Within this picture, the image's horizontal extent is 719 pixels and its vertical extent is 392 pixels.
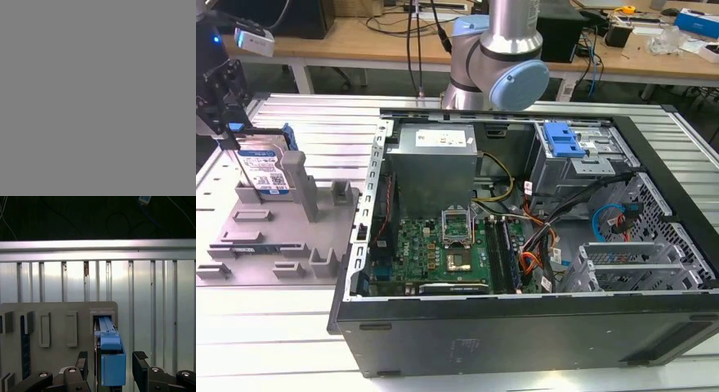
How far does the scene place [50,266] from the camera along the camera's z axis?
0.291m

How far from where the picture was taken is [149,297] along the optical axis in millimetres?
293

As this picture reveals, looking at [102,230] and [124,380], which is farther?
[102,230]

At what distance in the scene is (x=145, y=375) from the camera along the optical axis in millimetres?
115

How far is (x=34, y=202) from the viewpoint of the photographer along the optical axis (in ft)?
3.640

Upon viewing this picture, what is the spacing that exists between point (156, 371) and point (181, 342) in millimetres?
219

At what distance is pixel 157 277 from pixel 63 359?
22.2 centimetres

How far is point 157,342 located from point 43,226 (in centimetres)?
109.9

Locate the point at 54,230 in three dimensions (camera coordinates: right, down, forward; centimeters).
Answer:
(-30.1, -43.8, 111.5)

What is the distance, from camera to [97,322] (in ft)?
0.781

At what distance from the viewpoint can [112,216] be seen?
1108mm

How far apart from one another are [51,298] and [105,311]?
0.339 ft

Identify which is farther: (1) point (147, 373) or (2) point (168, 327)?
(2) point (168, 327)

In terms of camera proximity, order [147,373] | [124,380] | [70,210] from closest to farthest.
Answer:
[147,373] < [124,380] < [70,210]

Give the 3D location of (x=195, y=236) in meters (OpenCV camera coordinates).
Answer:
(0.688, -0.407, 1.122)

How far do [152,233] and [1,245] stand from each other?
41.34 inches

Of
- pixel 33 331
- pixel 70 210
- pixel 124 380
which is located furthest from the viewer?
pixel 70 210

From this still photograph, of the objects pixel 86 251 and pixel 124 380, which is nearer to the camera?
pixel 124 380

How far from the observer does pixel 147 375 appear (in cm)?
10.6

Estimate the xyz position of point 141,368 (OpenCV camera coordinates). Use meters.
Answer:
(0.033, 0.056, 0.120)

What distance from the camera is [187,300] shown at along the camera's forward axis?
292 millimetres

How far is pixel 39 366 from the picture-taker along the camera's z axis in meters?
0.286

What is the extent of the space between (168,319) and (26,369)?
0.862 ft
